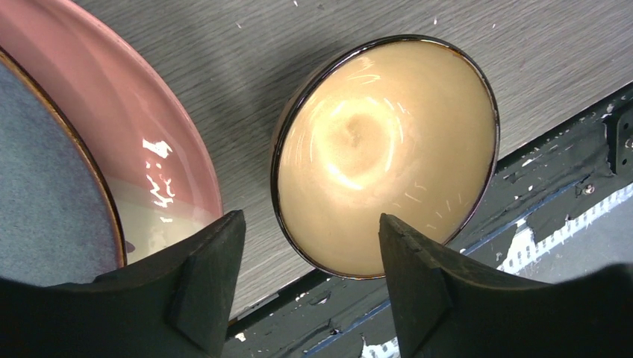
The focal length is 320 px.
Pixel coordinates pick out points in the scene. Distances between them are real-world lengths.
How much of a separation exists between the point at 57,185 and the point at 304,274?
176 mm

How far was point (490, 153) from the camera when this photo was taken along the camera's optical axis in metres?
0.18

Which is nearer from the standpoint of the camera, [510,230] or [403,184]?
[403,184]

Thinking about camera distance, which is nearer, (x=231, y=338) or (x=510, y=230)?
(x=231, y=338)

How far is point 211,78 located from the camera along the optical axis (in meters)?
0.18

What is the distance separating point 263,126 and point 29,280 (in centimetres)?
13.2

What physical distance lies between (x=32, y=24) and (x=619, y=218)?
0.52 meters

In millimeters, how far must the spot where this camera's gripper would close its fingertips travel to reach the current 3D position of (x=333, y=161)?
74

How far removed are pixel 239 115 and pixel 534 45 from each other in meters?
0.23

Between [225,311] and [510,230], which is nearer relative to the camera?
[225,311]

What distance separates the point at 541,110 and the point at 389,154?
0.506 ft

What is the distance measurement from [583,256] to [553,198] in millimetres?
114

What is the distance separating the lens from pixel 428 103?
0.19 m

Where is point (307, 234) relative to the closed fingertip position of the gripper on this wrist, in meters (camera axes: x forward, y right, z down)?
(0.025, -0.002, 0.011)

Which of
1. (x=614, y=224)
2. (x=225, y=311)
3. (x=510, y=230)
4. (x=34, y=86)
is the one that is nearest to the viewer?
(x=34, y=86)

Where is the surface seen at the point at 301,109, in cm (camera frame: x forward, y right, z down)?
(13.7, -0.6, -3.0)

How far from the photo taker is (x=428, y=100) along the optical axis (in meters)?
0.18

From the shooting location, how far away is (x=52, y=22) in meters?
0.11

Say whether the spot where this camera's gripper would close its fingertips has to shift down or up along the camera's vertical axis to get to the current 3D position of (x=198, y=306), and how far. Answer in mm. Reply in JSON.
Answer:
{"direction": "down", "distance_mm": 17}

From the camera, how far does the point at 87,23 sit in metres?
0.11

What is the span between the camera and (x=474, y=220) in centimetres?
28.8

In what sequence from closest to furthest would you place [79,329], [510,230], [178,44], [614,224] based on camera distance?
[79,329]
[178,44]
[510,230]
[614,224]

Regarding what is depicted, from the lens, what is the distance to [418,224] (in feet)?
0.67

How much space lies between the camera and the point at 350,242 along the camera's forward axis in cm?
19.7

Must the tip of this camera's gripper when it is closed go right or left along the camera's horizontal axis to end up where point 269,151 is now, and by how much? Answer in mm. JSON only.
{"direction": "left", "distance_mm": 19}

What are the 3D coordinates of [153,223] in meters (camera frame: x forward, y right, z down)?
(0.147, -0.075, 0.020)

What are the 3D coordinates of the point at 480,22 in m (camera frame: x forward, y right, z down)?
(0.222, 0.114, -0.109)
